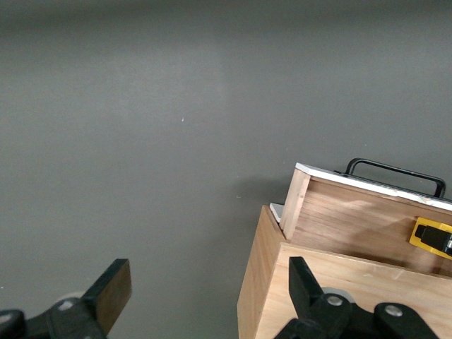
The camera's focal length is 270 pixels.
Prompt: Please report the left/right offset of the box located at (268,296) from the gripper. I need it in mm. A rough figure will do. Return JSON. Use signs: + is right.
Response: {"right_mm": 72}

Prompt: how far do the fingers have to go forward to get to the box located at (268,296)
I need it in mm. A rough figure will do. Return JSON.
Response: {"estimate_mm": 242}

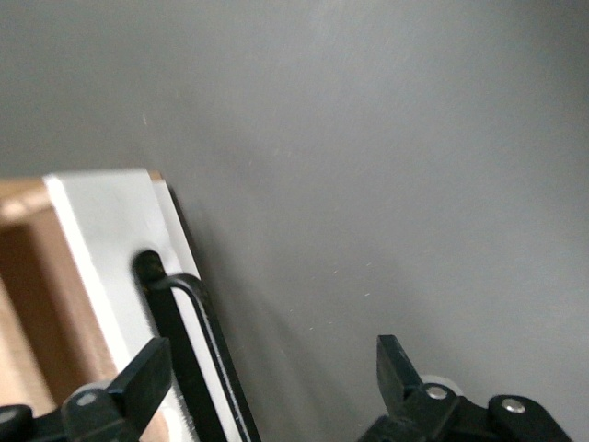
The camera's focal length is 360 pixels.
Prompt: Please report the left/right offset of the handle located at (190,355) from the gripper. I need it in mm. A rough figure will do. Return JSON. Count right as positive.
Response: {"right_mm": -56}

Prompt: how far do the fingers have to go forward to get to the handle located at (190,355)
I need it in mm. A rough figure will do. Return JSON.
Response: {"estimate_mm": 53}

